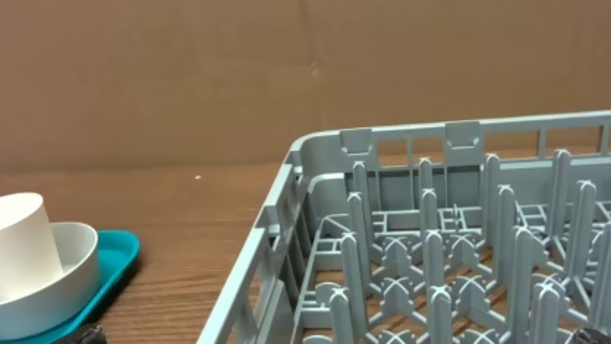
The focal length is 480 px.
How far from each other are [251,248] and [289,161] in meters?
0.133

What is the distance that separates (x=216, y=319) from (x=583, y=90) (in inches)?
20.02

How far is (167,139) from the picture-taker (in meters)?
0.692

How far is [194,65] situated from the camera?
0.632m

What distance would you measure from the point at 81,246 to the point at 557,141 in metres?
0.543

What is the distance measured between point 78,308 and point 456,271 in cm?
31.9

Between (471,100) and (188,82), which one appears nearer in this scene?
(471,100)

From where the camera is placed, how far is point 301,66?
60.1 centimetres

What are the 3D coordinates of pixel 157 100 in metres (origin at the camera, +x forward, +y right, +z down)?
(0.668, -0.202, -0.099)

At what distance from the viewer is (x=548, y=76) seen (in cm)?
54.1

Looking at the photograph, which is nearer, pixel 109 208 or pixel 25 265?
pixel 25 265

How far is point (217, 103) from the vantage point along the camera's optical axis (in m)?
0.648

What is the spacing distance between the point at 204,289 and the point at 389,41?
34.9cm

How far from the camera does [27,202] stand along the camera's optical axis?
421 millimetres

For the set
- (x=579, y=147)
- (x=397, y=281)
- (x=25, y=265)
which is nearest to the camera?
(x=397, y=281)

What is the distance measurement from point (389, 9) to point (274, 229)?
0.340 meters

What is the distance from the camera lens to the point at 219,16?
1.953 feet

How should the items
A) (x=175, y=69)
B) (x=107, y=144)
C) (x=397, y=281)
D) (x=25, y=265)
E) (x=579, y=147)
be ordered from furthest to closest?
(x=107, y=144) → (x=175, y=69) → (x=579, y=147) → (x=25, y=265) → (x=397, y=281)

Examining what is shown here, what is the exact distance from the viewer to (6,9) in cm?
65.7

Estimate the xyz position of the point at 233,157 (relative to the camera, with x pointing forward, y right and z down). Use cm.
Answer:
(67.9, -10.0, -2.1)

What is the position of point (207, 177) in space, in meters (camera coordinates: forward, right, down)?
(0.652, -0.131, 0.008)

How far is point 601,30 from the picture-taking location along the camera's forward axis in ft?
1.666
